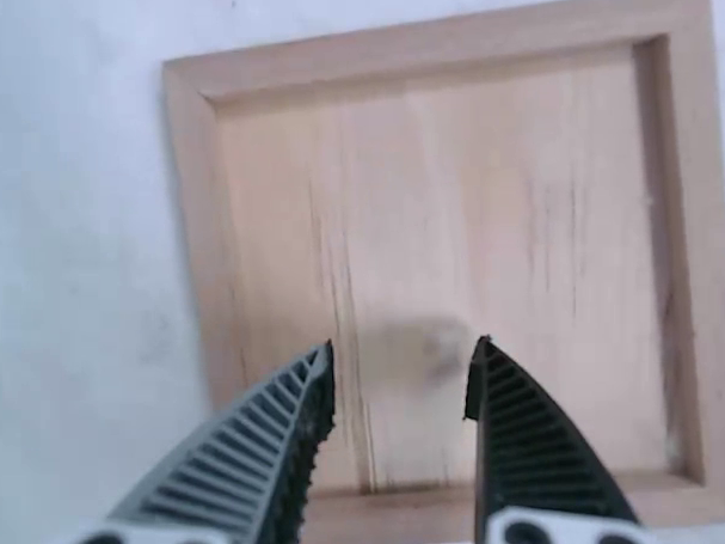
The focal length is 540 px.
Tell me how far it is between the spot at pixel (349, 484) and the spot at pixel (465, 530).
Options: 3.1 cm | 5.5 cm
3.1 cm
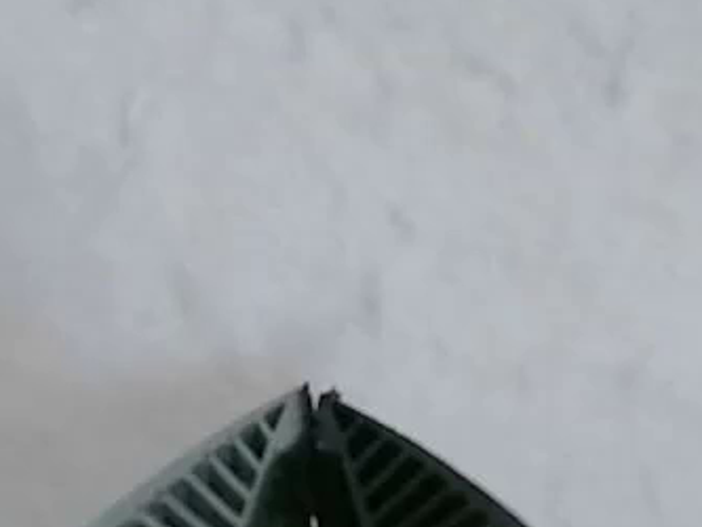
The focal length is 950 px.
Tell me how far it is between the spot at pixel (483, 188) and the spot at pixel (456, 391).
Options: 1.8 cm | 2.9 cm
2.9 cm
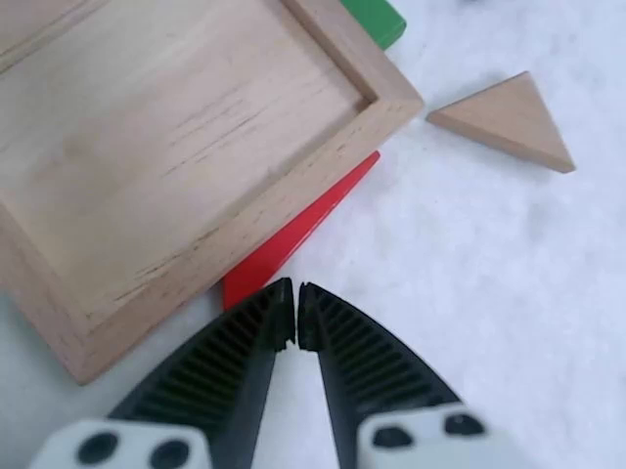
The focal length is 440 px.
Tell me how far it is between the spot at pixel (583, 19) and the spot at pixel (594, 155).
Options: 2.1 cm | 4.6 cm
4.6 cm
